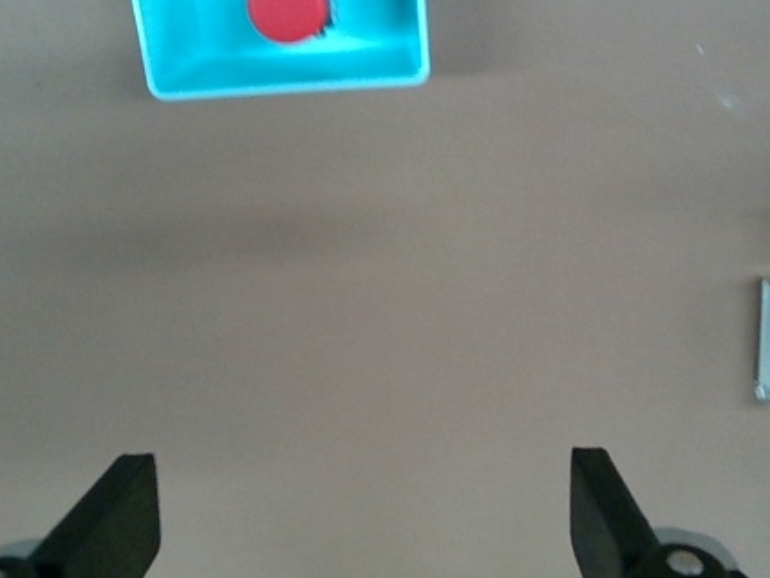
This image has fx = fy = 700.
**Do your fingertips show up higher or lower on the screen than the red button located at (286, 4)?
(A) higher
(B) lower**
(B)

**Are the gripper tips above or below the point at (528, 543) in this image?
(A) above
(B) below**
(A)

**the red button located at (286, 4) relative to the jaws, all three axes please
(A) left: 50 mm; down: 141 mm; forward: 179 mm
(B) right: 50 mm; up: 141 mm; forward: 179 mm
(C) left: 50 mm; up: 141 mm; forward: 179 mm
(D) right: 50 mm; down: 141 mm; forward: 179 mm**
(C)

